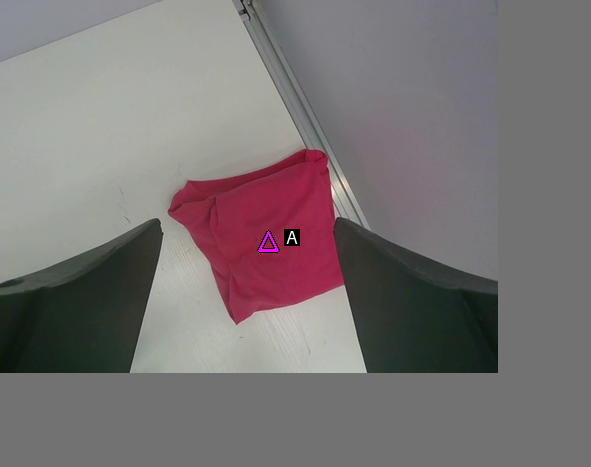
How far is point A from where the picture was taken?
Approx. 41.9 cm
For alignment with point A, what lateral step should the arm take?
2.7 cm to the right
